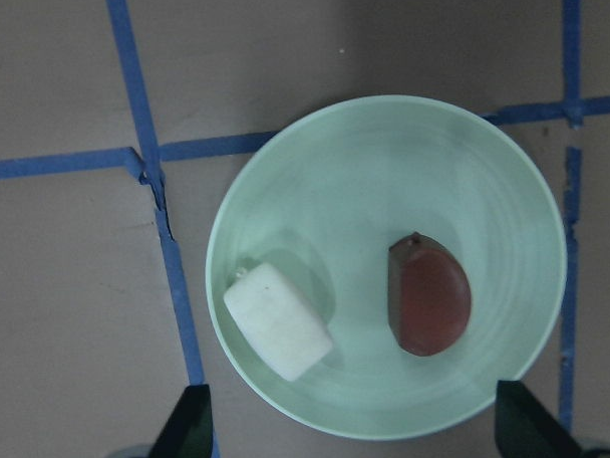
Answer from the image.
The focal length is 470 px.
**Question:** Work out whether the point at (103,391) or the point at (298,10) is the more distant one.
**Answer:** The point at (103,391).

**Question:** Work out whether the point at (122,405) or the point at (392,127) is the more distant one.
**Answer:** The point at (122,405).

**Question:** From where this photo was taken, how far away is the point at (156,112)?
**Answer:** 25 centimetres.

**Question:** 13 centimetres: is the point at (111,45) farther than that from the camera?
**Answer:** Yep.

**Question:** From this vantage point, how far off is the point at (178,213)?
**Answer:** 27 centimetres.

